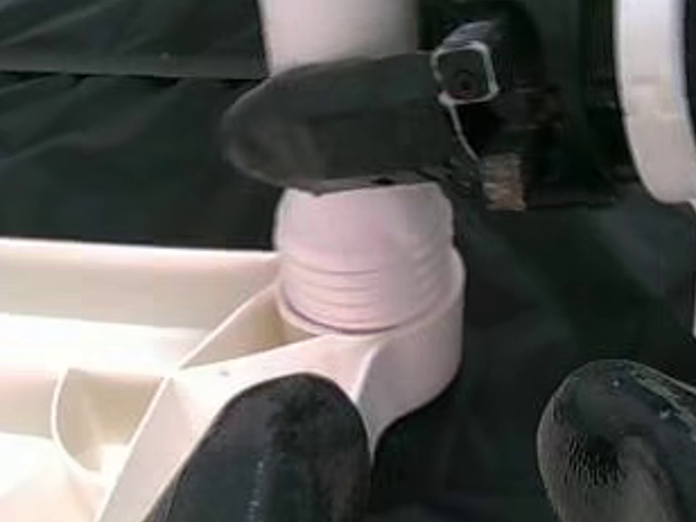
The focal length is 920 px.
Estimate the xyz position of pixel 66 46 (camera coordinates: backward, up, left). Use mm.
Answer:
(-486, 108, 143)

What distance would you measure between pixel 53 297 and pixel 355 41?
0.451 feet

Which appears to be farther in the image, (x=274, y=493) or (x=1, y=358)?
(x=1, y=358)

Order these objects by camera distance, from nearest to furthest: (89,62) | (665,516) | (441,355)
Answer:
(665,516) → (441,355) → (89,62)

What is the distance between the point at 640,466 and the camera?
0.241 feet

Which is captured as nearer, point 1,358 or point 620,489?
point 620,489

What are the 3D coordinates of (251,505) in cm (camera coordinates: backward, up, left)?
(-6.9, -1.9, 0.7)

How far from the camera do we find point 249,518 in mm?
67

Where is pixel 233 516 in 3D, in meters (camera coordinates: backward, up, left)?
(-0.067, -0.019, 0.008)

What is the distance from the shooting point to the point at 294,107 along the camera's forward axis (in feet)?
0.695

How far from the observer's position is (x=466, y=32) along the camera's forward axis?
183mm

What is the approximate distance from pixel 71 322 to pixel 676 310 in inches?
7.68

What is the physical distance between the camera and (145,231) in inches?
13.76

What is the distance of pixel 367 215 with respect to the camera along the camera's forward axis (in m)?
0.249

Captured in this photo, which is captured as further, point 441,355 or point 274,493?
point 441,355

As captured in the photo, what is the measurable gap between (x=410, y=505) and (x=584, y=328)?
3.45 inches

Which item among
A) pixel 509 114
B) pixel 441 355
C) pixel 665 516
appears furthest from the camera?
pixel 441 355

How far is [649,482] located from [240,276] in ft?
0.724

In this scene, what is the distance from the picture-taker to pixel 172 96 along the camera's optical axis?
0.432 meters

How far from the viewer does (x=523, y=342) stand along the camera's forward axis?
0.299 meters

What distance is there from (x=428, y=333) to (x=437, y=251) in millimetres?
24

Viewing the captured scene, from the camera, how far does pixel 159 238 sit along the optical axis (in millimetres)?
344

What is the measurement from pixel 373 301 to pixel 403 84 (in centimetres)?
8.4
